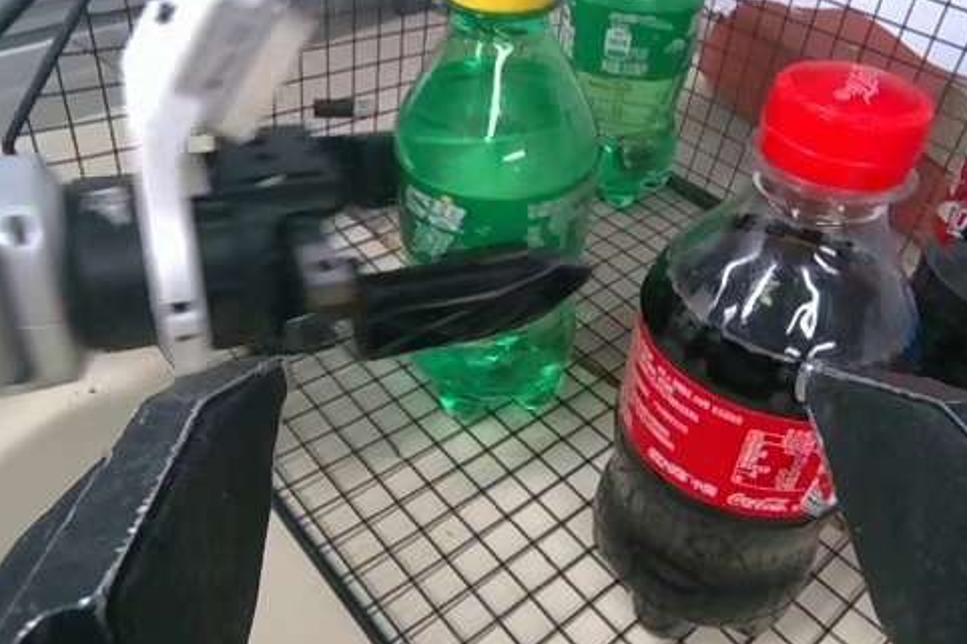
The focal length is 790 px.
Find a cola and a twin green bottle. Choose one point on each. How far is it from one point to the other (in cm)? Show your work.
Cola: pixel (745, 366), depth ≈ 17.1 cm
Twin green bottle: pixel (634, 5), depth ≈ 36.8 cm
Gap across the image ≈ 15.2 cm
Depth gap = 36.8 - 17.1 = 19.7 cm
Total distance = √(gap across the image² + depth gap²) = √(15.2² + 19.7²) = 24.9 cm
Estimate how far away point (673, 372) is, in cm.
18.7
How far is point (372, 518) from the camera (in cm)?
26.5
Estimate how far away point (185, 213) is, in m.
0.202
